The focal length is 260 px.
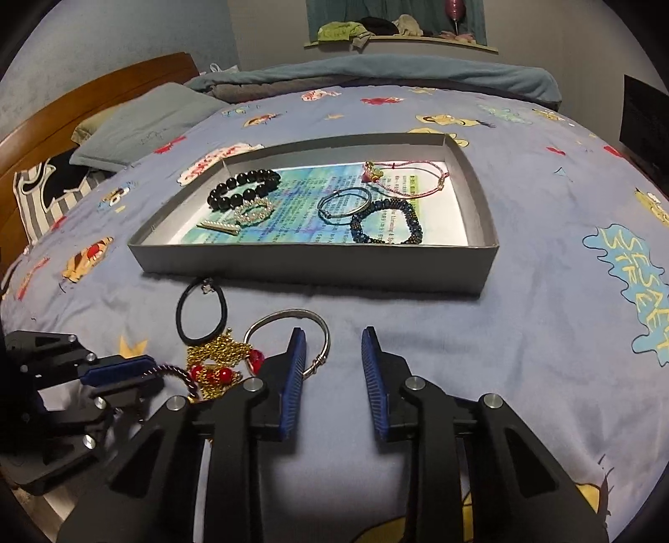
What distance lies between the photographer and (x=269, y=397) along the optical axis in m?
0.075

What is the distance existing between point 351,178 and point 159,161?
0.563 meters

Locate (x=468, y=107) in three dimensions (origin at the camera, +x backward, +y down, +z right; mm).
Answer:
(-486, -425, 352)

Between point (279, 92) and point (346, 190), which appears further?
point (279, 92)

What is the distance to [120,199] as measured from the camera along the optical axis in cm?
39.7

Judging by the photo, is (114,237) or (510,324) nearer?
(510,324)

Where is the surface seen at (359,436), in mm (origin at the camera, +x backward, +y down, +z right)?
(-90, 67, 12)

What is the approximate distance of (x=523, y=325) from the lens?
0.106 m

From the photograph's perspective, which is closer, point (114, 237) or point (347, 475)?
point (347, 475)

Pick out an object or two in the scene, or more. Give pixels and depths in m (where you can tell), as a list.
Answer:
- silver bangle (289,330)
- bedspread (544,376)
- grey tray (318,262): 0.137 m

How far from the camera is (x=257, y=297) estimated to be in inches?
6.10

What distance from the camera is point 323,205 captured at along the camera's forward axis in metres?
0.222

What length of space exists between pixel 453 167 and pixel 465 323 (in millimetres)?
164

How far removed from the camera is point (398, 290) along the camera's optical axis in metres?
0.138

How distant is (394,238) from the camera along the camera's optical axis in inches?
6.85

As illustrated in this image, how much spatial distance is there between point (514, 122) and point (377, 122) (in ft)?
1.085

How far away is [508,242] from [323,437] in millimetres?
169

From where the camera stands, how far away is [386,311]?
0.429 feet
